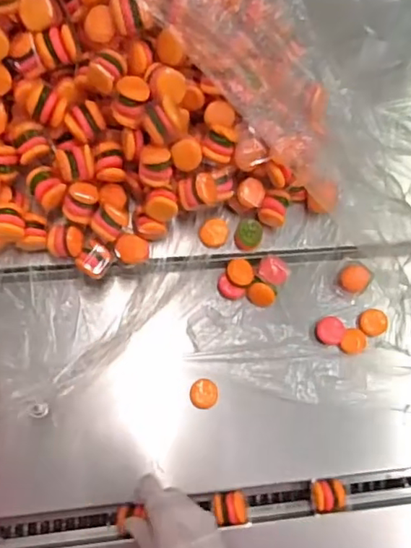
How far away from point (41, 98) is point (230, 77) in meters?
0.163

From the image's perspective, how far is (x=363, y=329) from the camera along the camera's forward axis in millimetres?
594

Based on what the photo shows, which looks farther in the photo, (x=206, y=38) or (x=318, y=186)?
(x=318, y=186)

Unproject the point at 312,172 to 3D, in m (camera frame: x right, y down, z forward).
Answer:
(0.102, -0.092, 0.548)

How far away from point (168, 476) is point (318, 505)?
15.2 cm

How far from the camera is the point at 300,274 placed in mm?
589

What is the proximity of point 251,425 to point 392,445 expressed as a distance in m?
0.151

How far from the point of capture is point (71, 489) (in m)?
0.507

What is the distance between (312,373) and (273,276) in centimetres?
10.9

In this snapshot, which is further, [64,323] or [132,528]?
[64,323]

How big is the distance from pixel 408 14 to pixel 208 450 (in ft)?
1.475

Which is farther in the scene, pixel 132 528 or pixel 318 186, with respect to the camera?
pixel 318 186

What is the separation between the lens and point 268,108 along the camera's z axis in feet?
1.628

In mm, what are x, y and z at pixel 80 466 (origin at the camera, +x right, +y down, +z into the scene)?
(-120, 187, 514)

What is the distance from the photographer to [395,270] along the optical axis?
59.0cm

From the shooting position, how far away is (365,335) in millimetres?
588

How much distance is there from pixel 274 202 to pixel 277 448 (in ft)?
0.808

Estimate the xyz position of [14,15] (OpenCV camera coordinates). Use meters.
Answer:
(-0.162, -0.216, 0.510)

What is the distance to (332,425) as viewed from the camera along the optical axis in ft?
1.834

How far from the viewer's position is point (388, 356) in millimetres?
583

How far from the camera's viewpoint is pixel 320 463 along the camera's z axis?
1.784 ft
